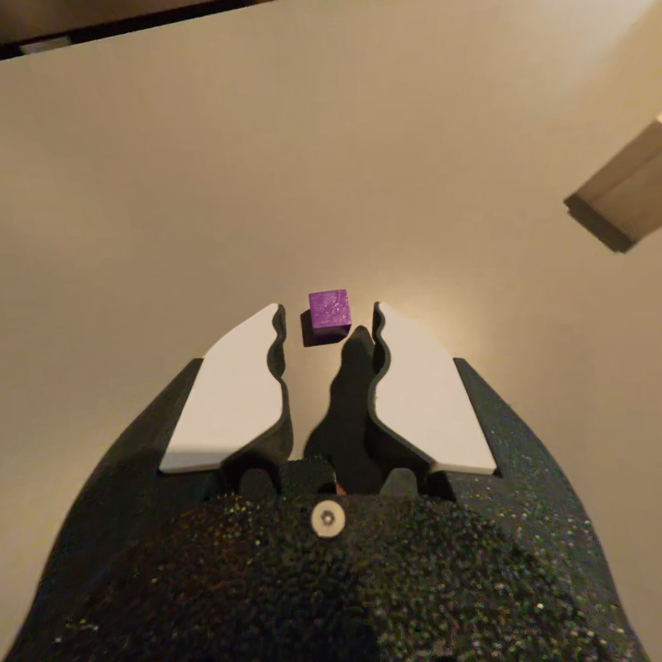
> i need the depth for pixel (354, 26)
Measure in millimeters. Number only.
246
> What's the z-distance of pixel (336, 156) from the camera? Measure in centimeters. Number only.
20.0
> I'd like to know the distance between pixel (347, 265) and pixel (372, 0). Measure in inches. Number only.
11.1
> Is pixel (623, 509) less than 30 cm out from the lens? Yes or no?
Yes.
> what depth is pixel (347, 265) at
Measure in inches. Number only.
6.8
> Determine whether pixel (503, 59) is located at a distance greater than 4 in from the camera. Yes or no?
Yes.
